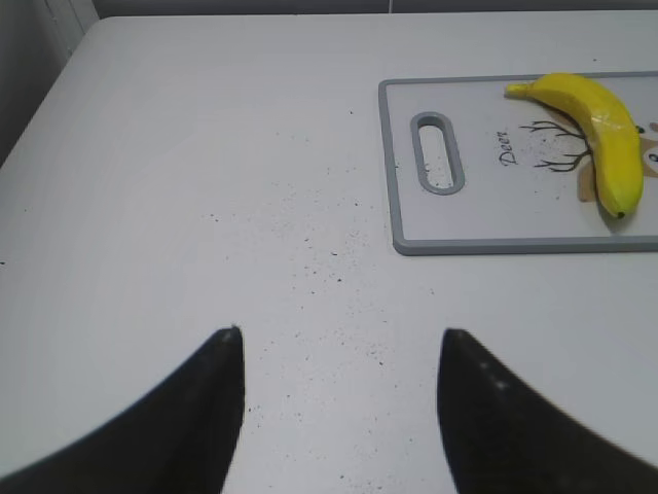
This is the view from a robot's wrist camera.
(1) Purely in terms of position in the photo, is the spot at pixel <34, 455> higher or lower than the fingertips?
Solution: lower
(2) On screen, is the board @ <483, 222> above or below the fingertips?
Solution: above
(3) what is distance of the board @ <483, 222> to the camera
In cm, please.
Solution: 41.6 centimeters
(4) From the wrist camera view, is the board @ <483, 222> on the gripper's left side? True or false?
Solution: false
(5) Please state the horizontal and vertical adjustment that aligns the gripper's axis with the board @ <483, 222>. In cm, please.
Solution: right: 12.1 centimeters, down: 6.7 centimeters
